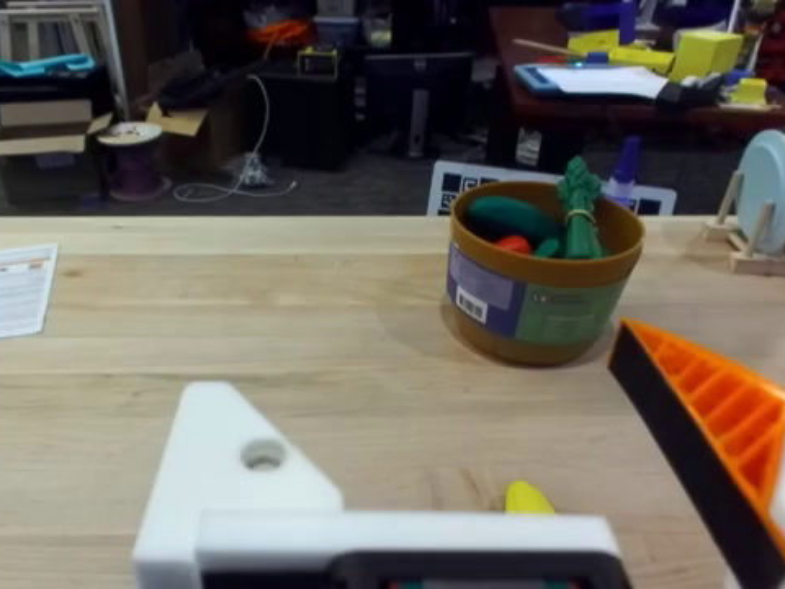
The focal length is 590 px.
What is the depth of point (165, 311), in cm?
51.5
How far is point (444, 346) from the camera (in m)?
0.47
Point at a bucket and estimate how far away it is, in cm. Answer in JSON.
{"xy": [532, 303], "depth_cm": 41.3}
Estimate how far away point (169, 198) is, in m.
3.00
